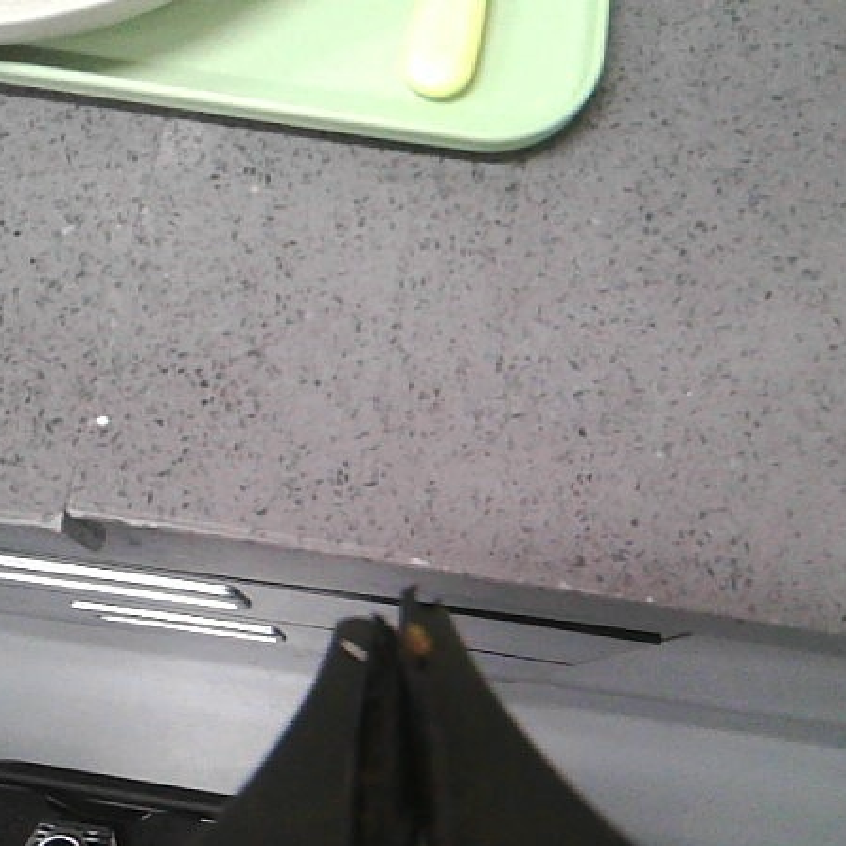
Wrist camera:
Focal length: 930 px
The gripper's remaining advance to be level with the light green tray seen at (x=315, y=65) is 216 millimeters.
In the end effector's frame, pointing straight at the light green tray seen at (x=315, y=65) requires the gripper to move up.
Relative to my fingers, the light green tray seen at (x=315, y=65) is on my left.
